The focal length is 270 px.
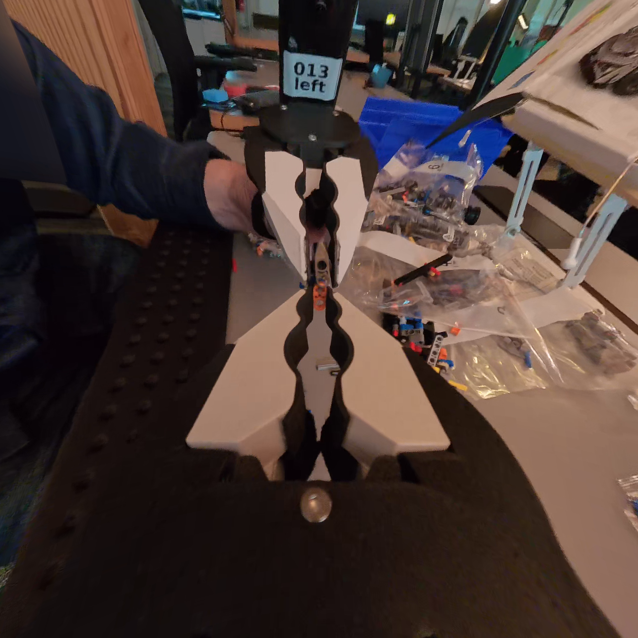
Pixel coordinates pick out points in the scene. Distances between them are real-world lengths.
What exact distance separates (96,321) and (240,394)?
0.440m

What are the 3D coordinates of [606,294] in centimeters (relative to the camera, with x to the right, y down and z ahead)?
(41.9, -3.6, 39.0)

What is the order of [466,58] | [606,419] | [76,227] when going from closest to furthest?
[606,419] < [76,227] < [466,58]

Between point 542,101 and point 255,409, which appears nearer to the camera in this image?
point 255,409

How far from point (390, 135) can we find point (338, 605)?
2.207 ft

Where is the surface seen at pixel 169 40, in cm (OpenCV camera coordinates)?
(-59.6, -111.2, 107.0)

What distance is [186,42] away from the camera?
128.5cm

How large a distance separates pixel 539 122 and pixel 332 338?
39.4 centimetres

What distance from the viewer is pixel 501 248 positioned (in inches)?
15.66

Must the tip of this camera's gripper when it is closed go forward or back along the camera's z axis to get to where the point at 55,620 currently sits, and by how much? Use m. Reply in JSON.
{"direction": "back", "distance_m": 0.113}

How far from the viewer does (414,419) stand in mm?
69

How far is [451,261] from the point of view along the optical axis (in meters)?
0.355

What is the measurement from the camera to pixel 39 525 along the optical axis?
152 millimetres

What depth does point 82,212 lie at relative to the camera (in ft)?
1.754

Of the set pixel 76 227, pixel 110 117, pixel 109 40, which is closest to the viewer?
pixel 110 117

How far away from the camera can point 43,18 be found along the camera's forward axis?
1.509ft

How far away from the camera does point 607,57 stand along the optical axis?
0.912 ft

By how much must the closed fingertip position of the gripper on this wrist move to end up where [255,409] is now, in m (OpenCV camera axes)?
(-0.017, 0.039, -0.081)

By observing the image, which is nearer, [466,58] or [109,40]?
[109,40]

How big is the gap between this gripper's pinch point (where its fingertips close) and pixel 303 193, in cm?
8.2

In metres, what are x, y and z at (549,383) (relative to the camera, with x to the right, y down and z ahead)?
(0.236, 0.066, 0.274)

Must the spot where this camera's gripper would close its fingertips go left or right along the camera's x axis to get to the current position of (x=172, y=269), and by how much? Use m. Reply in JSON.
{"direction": "left", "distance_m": 0.165}

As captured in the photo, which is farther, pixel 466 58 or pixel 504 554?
pixel 466 58

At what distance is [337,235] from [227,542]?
0.462 feet

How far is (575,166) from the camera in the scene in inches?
10.89
